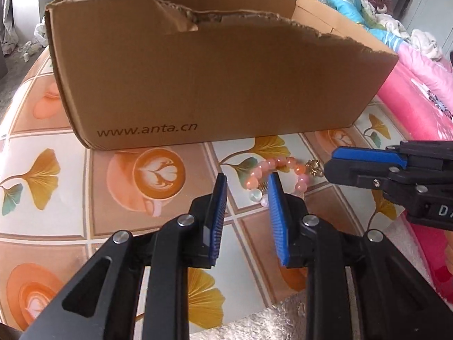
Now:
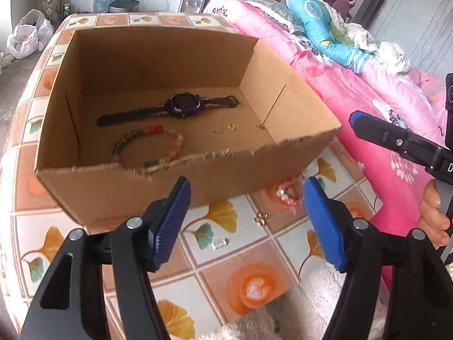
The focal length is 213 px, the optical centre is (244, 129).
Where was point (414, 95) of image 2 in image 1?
[449, 77]
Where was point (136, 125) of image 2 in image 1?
hidden
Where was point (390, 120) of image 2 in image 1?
[429, 99]
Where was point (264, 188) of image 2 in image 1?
[318, 131]
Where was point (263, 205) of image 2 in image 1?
[319, 147]
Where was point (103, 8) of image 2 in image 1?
hidden
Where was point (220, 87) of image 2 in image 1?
hidden
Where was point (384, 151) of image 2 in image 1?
[430, 120]
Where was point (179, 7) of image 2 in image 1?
hidden
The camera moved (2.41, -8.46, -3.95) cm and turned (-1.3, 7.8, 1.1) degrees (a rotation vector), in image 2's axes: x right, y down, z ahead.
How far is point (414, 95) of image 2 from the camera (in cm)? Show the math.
Same point in image 1: (449, 77)
Lens distortion: too large to triangulate
Depth by eye ~ 60.0 cm
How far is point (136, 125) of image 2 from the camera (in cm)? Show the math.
Same point in image 1: hidden, so can't triangulate
Depth by eye ~ 27.0 cm
